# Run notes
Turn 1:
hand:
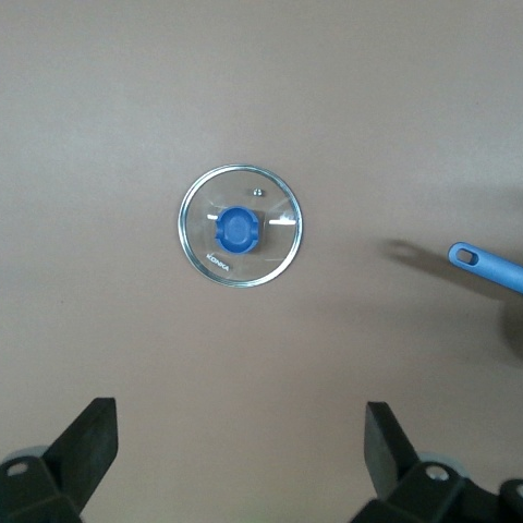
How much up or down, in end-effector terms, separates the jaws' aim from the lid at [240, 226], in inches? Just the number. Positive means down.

-3.2

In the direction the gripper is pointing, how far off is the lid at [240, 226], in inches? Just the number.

15.1

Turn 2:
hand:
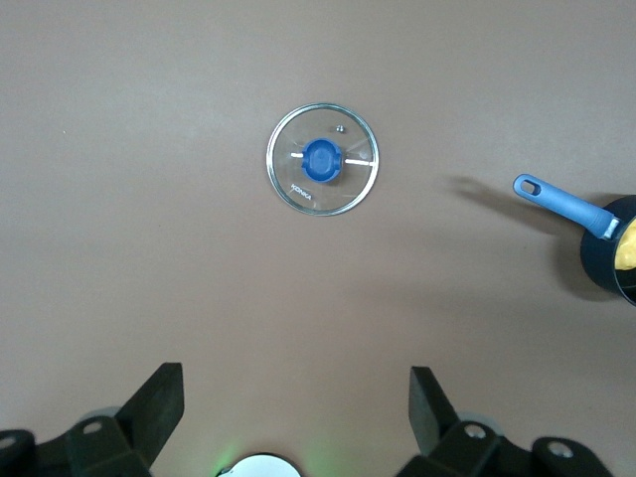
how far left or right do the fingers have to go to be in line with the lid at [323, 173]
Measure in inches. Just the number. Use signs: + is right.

+0.5

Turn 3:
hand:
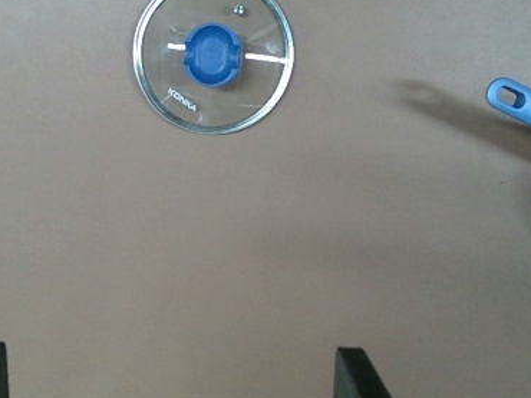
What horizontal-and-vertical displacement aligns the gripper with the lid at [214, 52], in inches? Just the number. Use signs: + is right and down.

+0.7, -5.6

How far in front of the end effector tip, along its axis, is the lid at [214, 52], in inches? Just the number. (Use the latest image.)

15.6

